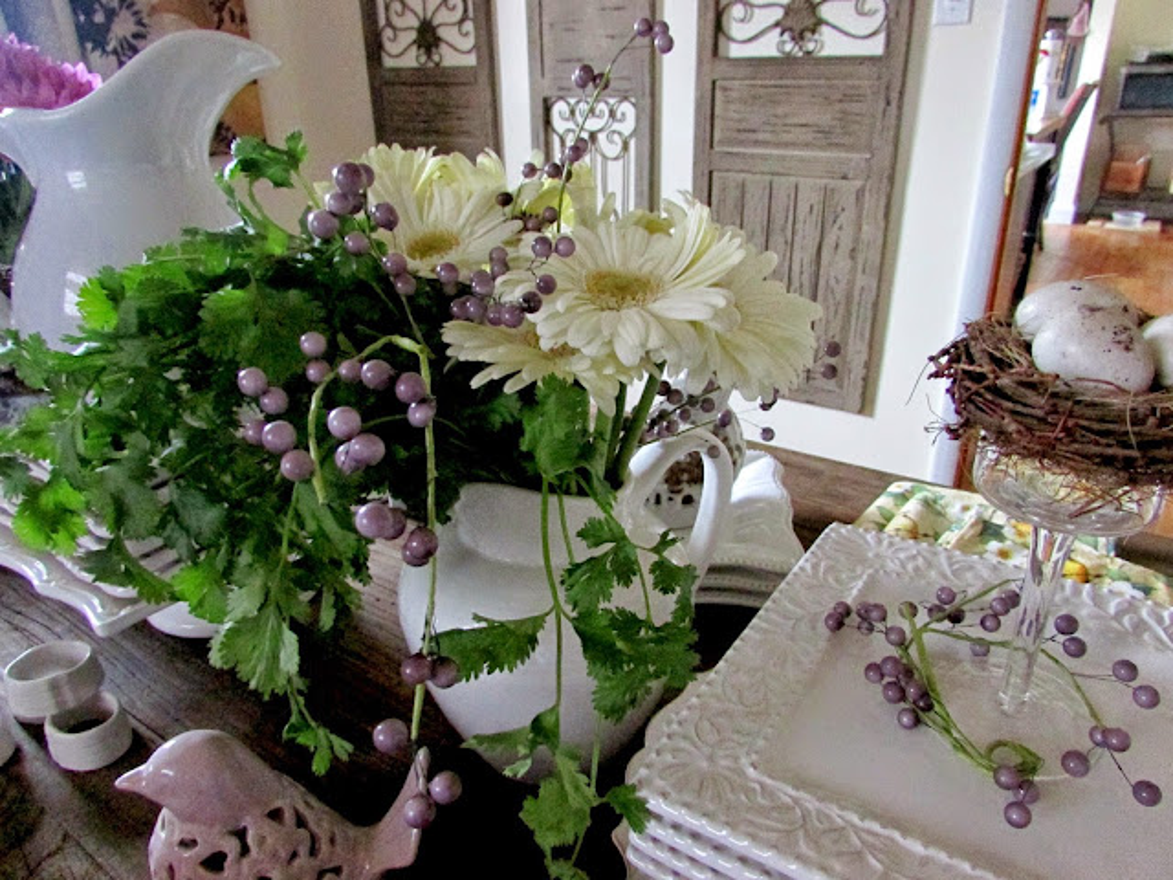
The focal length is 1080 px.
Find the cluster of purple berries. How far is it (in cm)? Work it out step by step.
Pixel: (988, 620)
Endpoints: (834, 605), (1161, 792)
Size in the image = sqrt((1161 - 834)^2 + (792 - 605)^2) = 377 px
True size ≈ 19.4 cm
Depth = focal length * true size / size in the image = 1080 * 19.4 / 377 = 55.6 cm
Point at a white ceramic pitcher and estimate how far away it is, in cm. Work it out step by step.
Pixel: (521, 589)
Endpoints: (433, 695), (712, 435)
Size in the image = sqrt((712 - 433)^2 + (695 - 435)^2) = 381 px
True size ≈ 19.3 cm
Depth = focal length * true size / size in the image = 1080 * 19.3 / 381 = 54.7 cm
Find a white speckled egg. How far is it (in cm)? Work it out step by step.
Pixel: (1065, 303)
Endpoints: (1014, 312), (1124, 297)
Size in the image = sqrt((1124 - 1014)^2 + (312 - 297)^2) = 111 px
True size ≈ 5.2 cm
Depth = focal length * true size / size in the image = 1080 * 5.2 / 111 = 50.6 cm
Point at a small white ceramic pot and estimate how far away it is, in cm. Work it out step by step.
Pixel: (88, 734)
Endpoints: (50, 750), (129, 719)
Size in the image = sqrt((129 - 50)^2 + (750 - 719)^2) = 85 px
True size ≈ 4.8 cm
Depth = focal length * true size / size in the image = 1080 * 4.8 / 85 = 61.0 cm
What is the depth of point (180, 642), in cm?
72.2
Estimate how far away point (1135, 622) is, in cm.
63.2
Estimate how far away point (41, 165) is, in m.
0.689
